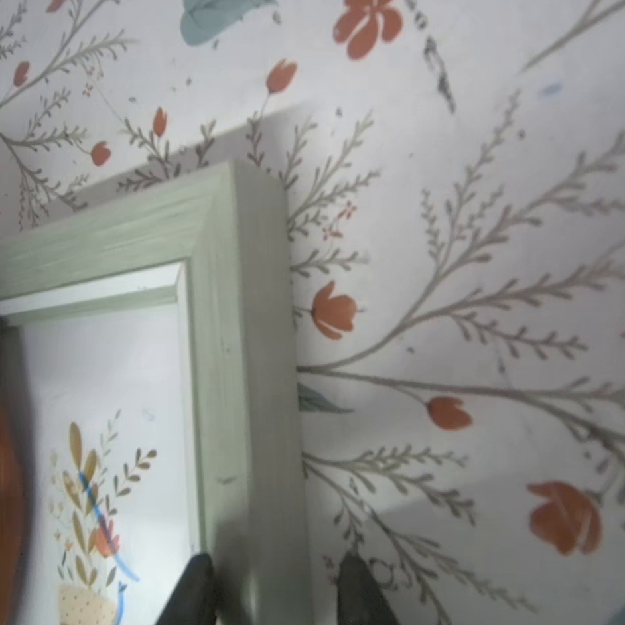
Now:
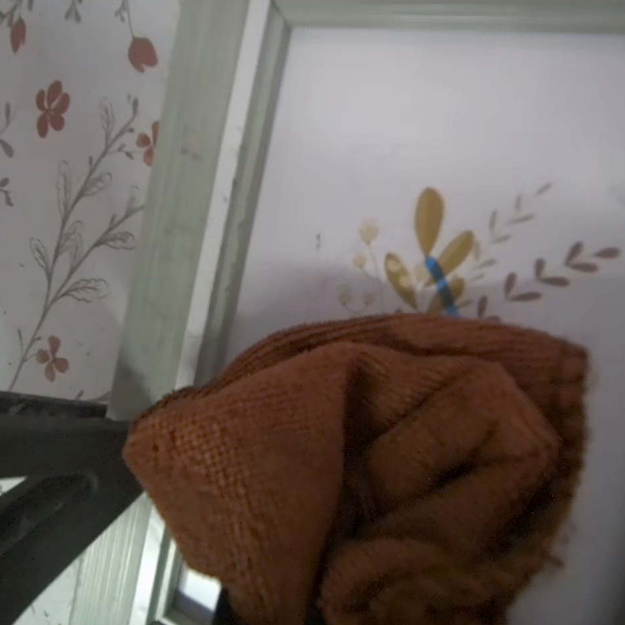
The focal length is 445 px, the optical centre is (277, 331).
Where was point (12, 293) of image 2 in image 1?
out of view
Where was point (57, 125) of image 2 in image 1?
out of view
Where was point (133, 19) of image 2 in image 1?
out of view
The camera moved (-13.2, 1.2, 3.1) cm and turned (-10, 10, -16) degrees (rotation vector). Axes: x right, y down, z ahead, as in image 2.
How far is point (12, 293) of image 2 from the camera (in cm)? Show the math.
Same point in image 1: out of view, so can't triangulate
Estimated depth ≈ 16.2 cm
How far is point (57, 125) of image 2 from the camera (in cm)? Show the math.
Same point in image 1: out of view, so can't triangulate
Estimated depth ≈ 15.2 cm
